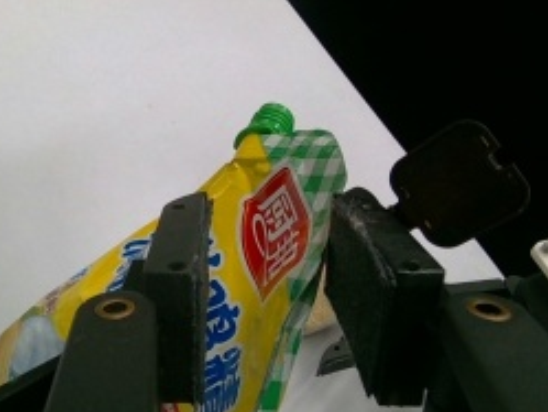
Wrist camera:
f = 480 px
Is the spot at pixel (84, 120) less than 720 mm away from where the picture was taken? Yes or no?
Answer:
Yes
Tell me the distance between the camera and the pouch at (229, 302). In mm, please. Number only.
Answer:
142
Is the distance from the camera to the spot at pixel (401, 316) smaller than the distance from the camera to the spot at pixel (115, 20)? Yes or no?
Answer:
Yes
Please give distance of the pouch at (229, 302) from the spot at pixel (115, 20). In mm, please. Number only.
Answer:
344
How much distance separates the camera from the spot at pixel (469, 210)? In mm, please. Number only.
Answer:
339
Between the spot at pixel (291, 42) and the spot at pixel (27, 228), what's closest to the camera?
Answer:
spot at pixel (27, 228)
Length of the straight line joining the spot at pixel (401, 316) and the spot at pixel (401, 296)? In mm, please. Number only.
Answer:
4
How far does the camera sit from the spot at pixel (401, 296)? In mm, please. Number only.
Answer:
79
